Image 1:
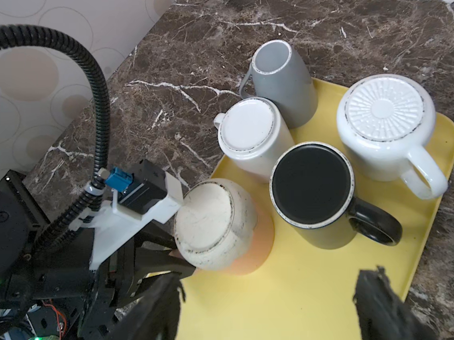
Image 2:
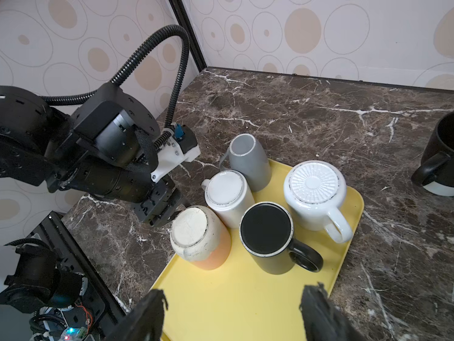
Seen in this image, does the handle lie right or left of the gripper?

right

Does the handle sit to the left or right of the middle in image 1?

right

